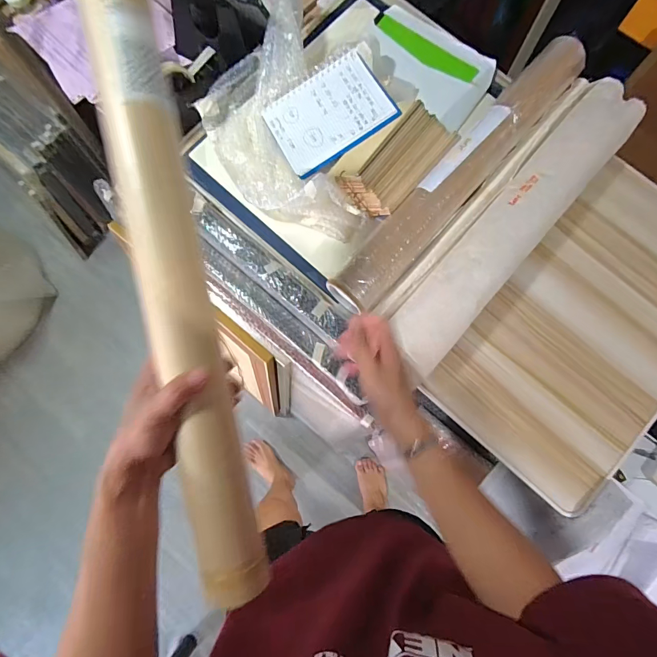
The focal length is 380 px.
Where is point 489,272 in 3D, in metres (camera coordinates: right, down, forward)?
(0.264, -0.091, 0.606)

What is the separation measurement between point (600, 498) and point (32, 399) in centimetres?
187.7

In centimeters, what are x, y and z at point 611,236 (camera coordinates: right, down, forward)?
(53.8, -17.6, 69.6)

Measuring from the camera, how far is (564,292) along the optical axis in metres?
0.66

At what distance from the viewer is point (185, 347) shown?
0.35 metres

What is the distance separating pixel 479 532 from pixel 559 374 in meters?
0.40

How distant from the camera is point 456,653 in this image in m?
0.29

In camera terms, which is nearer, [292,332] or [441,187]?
[441,187]

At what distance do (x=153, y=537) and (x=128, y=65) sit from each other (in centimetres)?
43.2

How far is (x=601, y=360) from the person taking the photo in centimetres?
64.1

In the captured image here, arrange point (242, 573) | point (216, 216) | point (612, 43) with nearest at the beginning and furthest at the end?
1. point (242, 573)
2. point (216, 216)
3. point (612, 43)

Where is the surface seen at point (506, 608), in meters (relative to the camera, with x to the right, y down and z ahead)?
(0.173, 0.271, 0.346)

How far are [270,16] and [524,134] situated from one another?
51.6 centimetres

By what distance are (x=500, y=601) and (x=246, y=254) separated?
0.61 m

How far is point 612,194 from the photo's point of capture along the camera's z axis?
71.0 centimetres

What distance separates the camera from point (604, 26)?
1070 mm

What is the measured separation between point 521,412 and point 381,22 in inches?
33.13

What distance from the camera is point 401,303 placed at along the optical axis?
2.056ft

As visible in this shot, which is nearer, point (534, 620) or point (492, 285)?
point (534, 620)

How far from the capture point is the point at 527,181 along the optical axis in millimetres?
639

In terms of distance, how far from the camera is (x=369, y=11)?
816mm

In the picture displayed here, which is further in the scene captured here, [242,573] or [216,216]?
[216,216]

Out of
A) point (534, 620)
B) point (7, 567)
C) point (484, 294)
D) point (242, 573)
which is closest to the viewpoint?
point (534, 620)
